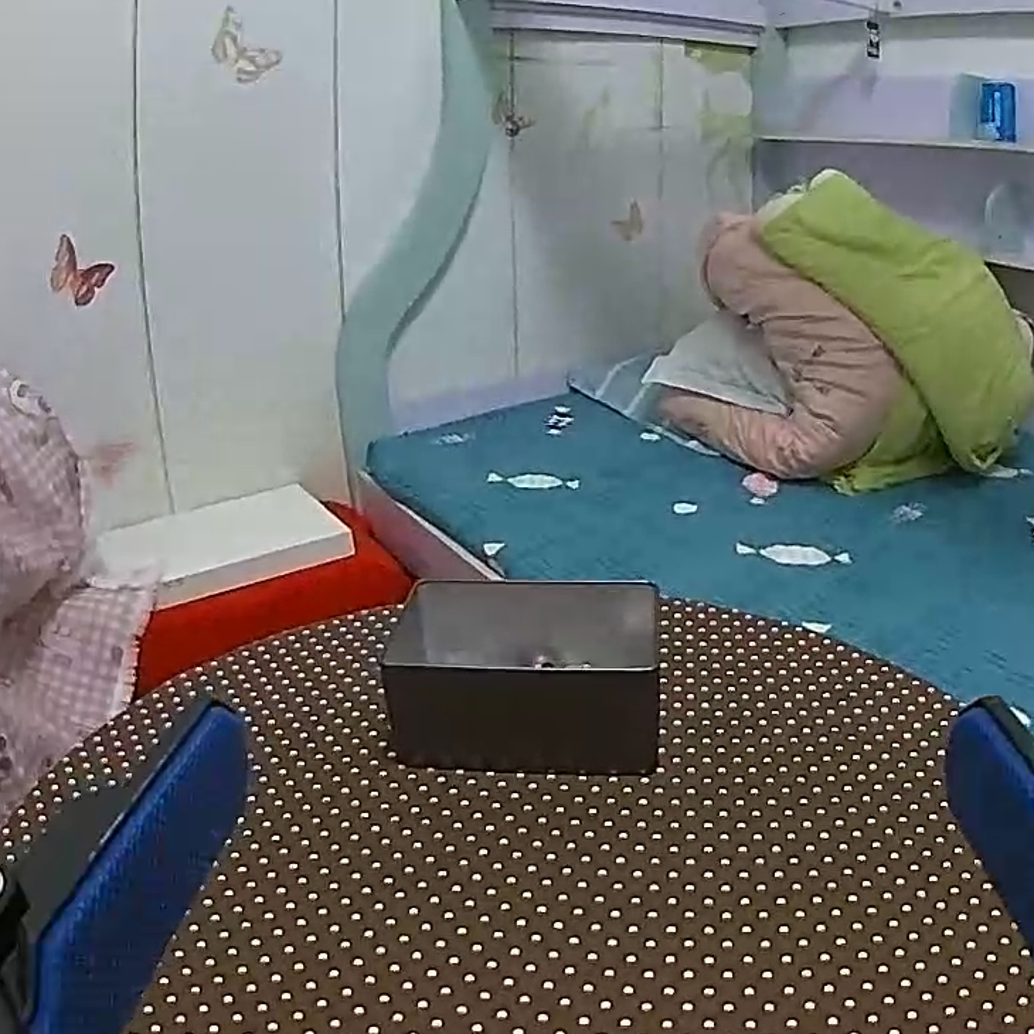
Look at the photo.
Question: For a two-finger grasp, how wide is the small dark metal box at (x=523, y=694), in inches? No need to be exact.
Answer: 6 inches.

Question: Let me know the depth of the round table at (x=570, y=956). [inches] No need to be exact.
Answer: 13 inches.

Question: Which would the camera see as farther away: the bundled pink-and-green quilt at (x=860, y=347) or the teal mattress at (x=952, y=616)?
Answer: The bundled pink-and-green quilt.

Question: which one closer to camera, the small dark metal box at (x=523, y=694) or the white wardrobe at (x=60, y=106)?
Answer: The small dark metal box.

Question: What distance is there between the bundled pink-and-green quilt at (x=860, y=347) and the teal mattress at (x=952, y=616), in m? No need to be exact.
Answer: 0.54 metres.

